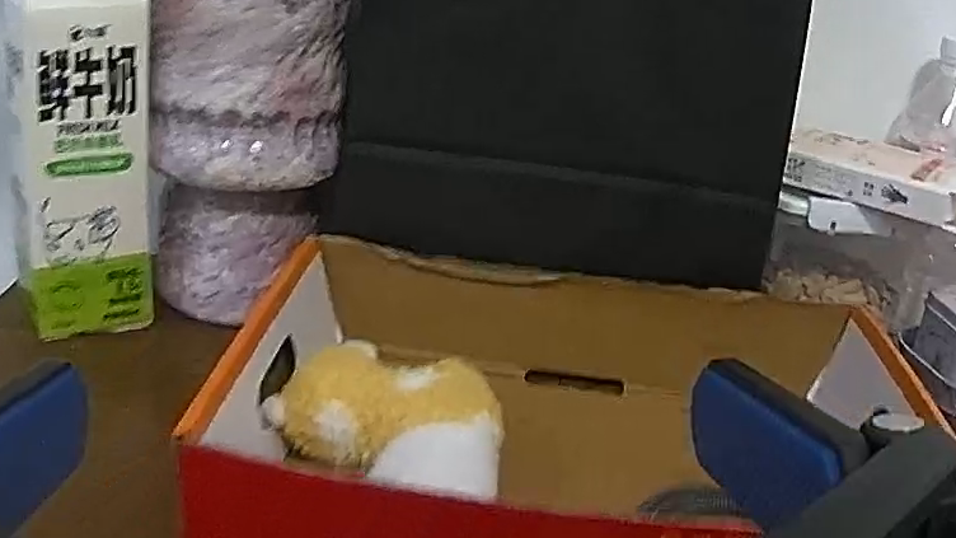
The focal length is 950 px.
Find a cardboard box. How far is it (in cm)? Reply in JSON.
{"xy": [589, 363], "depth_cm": 53.5}
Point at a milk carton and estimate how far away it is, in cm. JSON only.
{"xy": [80, 0], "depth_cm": 49.6}
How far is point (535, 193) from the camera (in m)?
0.532
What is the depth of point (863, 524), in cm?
7.3
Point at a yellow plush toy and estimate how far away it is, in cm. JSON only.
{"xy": [412, 426], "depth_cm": 39.9}
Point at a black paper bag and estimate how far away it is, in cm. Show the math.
Location: (575, 47)
Edges: (357, 12), (800, 71)
Size in the image = √((800 − 357)² + (71 − 12)²) = 447 px
Physical size ≈ 24.9 cm
Depth = focal length × physical size ÷ size in the image = 950 × 24.9 ÷ 447 = 52.9 cm
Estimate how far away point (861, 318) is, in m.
0.488
